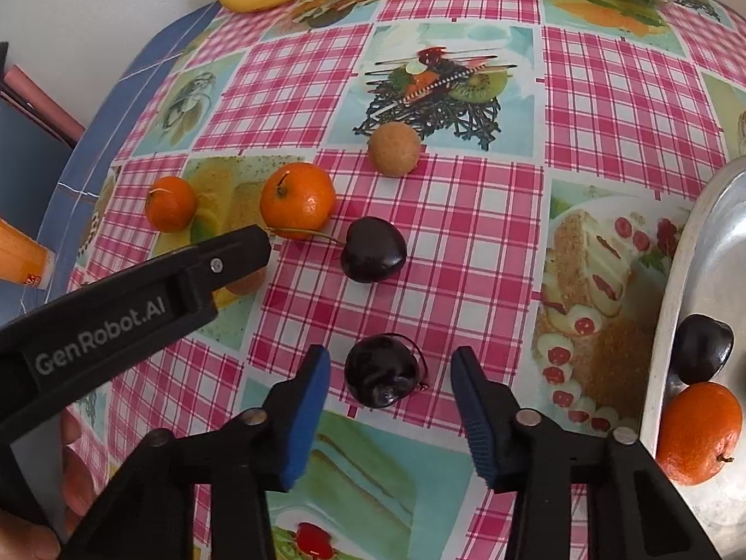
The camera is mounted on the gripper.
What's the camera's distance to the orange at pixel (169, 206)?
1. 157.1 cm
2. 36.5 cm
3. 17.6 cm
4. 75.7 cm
3. 17.6 cm

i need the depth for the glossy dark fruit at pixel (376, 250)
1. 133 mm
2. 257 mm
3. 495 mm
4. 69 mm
1. 133 mm

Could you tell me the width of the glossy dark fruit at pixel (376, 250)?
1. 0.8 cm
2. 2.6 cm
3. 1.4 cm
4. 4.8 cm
2. 2.6 cm

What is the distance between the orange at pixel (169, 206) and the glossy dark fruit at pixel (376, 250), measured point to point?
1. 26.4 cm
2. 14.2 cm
2. 14.2 cm

